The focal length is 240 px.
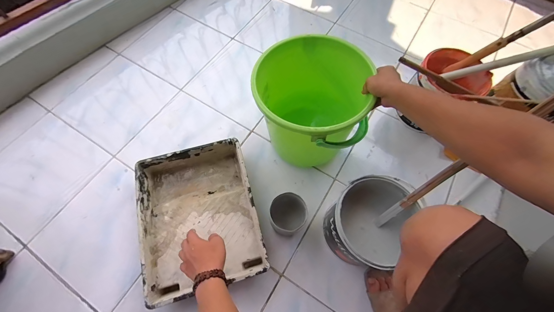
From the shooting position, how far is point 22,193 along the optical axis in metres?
0.69

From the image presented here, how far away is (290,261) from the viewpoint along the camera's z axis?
0.61 meters

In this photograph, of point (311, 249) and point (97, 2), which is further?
point (97, 2)

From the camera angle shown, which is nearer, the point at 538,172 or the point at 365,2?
the point at 538,172

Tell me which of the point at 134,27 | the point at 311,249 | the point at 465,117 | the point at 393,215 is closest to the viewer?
the point at 465,117

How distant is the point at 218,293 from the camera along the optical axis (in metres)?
0.35

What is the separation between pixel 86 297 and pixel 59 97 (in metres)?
0.76

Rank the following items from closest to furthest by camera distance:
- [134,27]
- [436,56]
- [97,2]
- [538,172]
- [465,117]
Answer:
[538,172] → [465,117] → [436,56] → [97,2] → [134,27]

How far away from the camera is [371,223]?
1.778 ft

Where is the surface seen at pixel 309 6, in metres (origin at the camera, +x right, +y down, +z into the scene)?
(0.138, -0.637, 1.007)

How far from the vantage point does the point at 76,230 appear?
636mm

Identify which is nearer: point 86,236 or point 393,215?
point 393,215

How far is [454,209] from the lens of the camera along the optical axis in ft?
0.94

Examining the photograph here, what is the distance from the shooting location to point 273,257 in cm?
60.5

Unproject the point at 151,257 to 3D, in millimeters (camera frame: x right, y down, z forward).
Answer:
(-298, 240, 558)

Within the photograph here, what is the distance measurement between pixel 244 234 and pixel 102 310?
0.38 metres

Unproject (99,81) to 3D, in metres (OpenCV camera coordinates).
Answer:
(-0.852, -0.356, 1.130)

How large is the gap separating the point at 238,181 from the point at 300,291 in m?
0.33

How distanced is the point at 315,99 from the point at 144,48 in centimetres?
92.9

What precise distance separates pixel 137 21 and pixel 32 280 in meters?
0.98

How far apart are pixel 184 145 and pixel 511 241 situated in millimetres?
750

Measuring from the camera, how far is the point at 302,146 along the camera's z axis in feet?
2.36

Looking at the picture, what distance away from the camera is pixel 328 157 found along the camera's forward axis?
725mm
